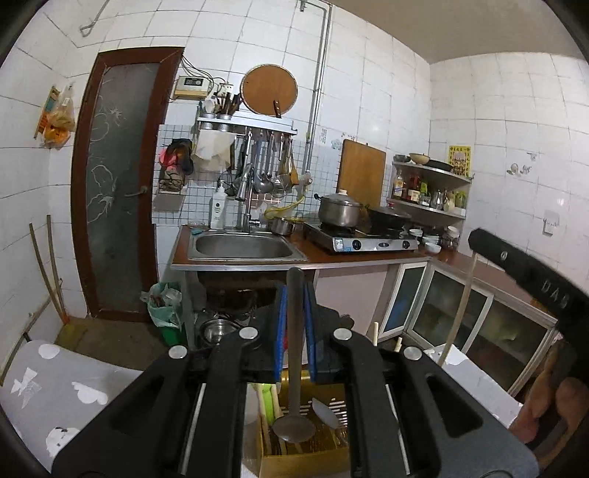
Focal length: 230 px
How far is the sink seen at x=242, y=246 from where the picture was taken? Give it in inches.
Depth: 42.6 inches.

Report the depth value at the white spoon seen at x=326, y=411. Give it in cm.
19.1 centimetres or so.

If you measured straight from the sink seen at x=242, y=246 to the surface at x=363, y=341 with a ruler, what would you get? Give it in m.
Just about 1.044 metres.

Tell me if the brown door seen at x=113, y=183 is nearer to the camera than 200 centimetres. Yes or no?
yes

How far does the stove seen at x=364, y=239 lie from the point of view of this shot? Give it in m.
Around 1.162 metres.

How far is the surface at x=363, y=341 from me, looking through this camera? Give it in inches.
3.0 inches from the camera.

